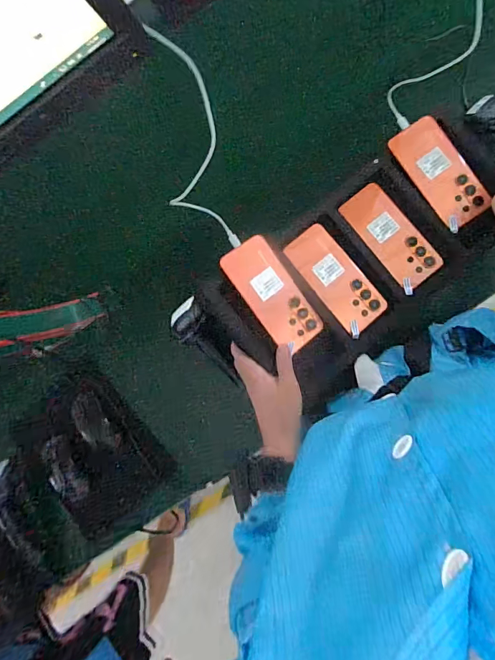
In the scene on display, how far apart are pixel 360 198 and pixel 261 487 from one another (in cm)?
42.9

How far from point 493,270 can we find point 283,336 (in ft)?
1.054

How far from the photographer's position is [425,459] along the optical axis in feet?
0.957

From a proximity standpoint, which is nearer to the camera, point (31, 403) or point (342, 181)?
point (342, 181)

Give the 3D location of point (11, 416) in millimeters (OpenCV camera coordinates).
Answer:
(-394, 132, 744)

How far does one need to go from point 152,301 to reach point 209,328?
0.117 m

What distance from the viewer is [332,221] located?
0.601 m

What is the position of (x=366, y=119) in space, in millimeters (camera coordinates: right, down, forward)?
(184, -327, 561)

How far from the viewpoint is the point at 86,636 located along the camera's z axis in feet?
2.973

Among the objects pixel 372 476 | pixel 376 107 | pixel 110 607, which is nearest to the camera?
pixel 372 476

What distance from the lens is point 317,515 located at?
33.0 cm

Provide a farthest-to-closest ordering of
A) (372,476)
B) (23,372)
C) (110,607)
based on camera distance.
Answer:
(110,607) → (23,372) → (372,476)

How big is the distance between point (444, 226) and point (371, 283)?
141mm

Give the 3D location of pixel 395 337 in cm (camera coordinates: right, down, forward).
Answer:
(22.0, 0.4, 59.2)

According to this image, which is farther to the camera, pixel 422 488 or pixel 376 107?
pixel 376 107

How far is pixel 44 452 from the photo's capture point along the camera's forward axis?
0.750 meters

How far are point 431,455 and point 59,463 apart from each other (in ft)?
2.138

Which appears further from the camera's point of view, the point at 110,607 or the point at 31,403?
the point at 110,607

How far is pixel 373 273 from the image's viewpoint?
59.9 centimetres

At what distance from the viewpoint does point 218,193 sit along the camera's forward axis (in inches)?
21.56

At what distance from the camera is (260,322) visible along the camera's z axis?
0.567m

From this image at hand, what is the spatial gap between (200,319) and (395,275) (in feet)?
1.008

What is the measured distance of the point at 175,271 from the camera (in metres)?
0.656
